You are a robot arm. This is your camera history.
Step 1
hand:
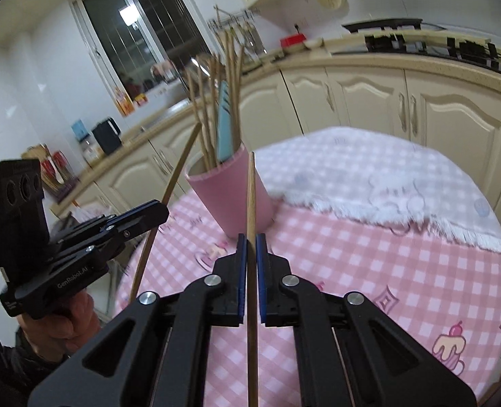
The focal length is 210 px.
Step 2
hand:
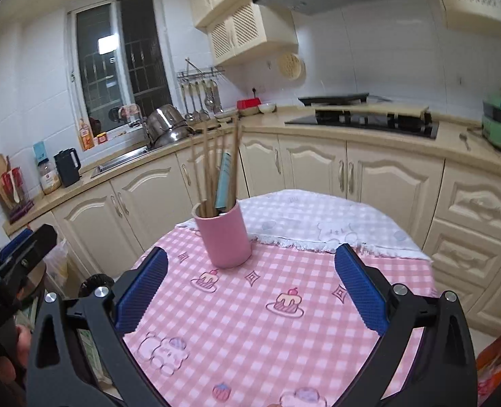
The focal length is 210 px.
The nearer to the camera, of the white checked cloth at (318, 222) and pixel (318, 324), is pixel (318, 324).
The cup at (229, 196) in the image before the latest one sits 234 millimetres from the camera.
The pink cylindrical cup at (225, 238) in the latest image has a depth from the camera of 334 millimetres.
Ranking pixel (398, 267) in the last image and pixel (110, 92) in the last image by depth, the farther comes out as pixel (110, 92) in the last image.
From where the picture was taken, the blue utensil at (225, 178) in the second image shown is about 359 millimetres away.
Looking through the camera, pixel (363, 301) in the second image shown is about 75 millimetres away.
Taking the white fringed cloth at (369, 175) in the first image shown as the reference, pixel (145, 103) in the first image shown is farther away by 1118 millimetres.
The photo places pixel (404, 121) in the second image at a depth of 691 millimetres.
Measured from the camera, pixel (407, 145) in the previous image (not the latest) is 260 millimetres away.
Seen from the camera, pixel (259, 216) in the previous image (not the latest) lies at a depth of 267 millimetres.
